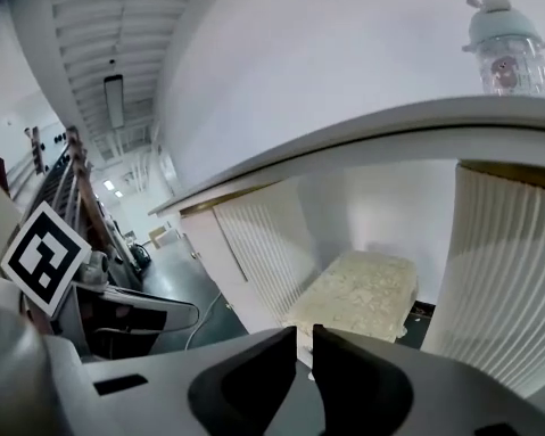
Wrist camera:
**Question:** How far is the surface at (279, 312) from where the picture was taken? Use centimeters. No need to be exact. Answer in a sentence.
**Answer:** In camera coordinates, the surface at (279, 312) has a depth of 51 centimeters.

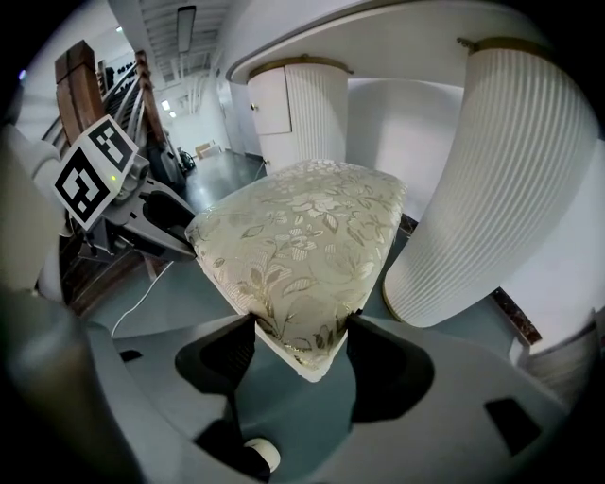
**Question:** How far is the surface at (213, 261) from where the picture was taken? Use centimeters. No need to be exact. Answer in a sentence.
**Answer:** In camera coordinates, the surface at (213, 261) has a depth of 11 centimeters.

